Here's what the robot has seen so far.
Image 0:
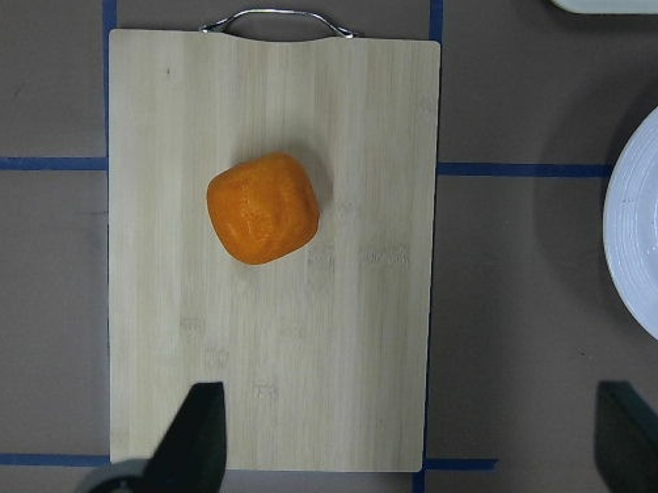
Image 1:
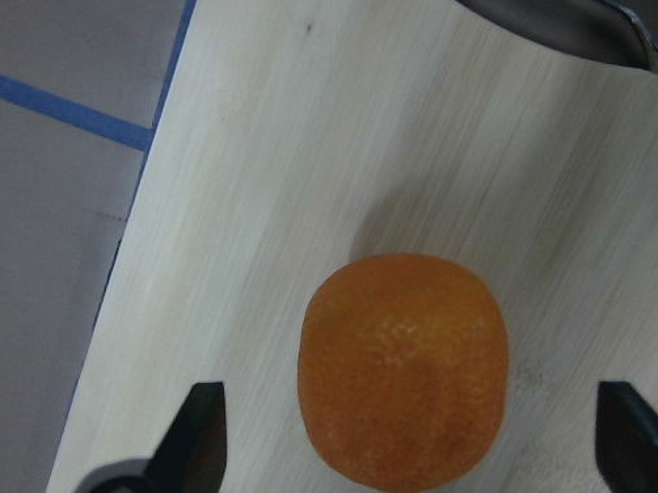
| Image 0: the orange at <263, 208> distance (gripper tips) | 9.6 in |
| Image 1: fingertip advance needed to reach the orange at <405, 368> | 0.7 in |
